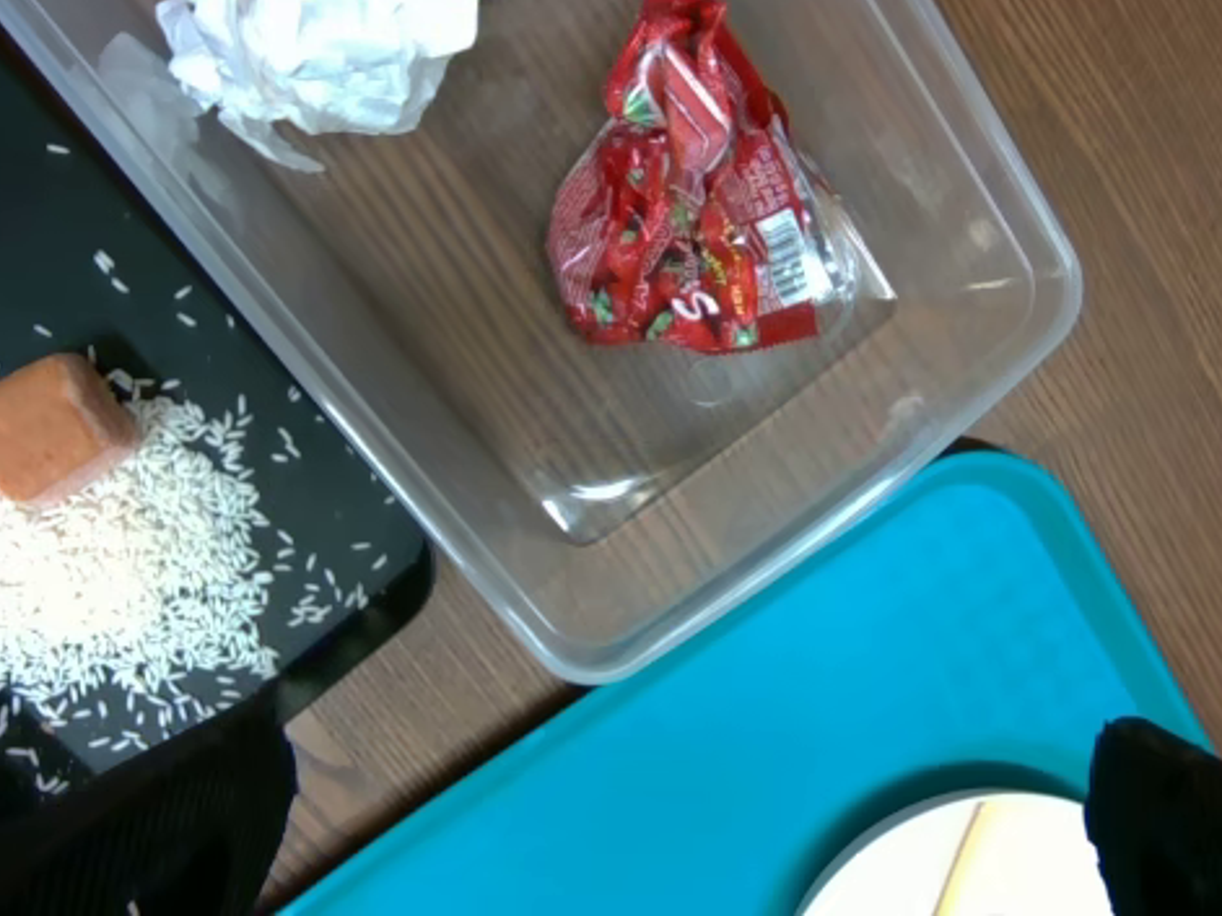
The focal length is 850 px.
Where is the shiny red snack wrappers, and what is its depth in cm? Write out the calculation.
Position in the image: (686, 221)
Edges: (548, 240), (788, 135)
Apparent size = √((788 - 548)² + (240 - 135)²) = 262 px
Actual size ≈ 9.1 cm
Distance from the camera = focal length · actual size / apparent size = 850 · 9.1 / 262 = 29.5 cm
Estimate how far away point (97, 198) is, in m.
0.276
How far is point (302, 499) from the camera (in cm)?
29.9
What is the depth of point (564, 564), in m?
0.321
